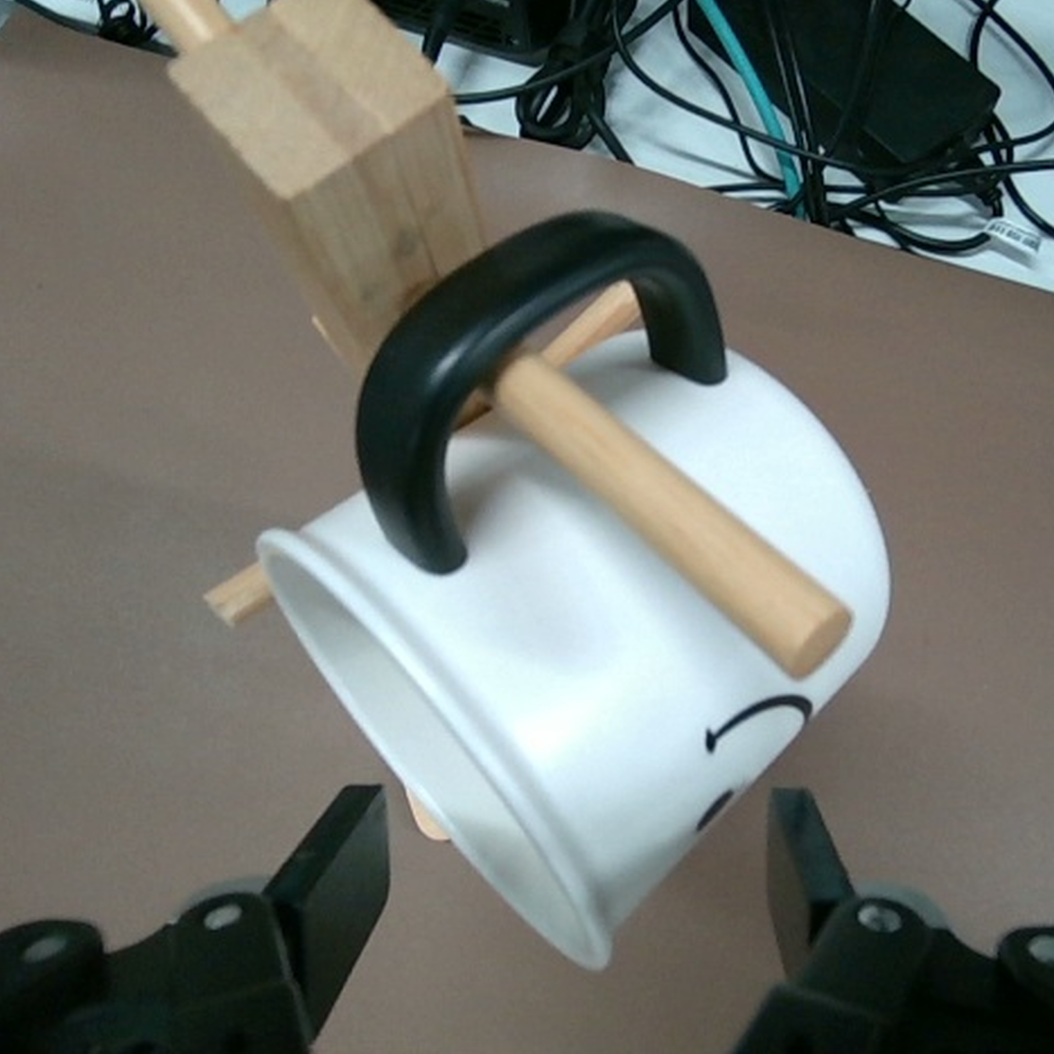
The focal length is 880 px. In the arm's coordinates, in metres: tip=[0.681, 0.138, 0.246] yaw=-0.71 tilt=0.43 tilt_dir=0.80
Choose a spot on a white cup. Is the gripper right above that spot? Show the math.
White cup: pixel (565, 703)
Where the gripper would land: (575, 852)
Error right in the image ≈ 0.000 m
Error up in the image ≈ 0.021 m
Image right, in the arm's axes = (cos(yaw), sin(yaw)) = (cos(-0.71), sin(-0.71)) = (0.758, -0.652)
Image up, in the arm's axes = (-sin(yaw), cos(yaw)) = (0.652, 0.758)
Move = error right × image right + error up × image up = 0.000 × (0.758, -0.652) + 0.021 × (0.652, 0.758) = (0.014, 0.016) m
Target = tip + move = (0.681, 0.138) + (0.014, 0.016) = (0.695, 0.154) m
Distance to move = √(0.014² + 0.016²) = 0.021 m
Lined up (within 0.02 m)? 0.021 ≥ 0.02, so no
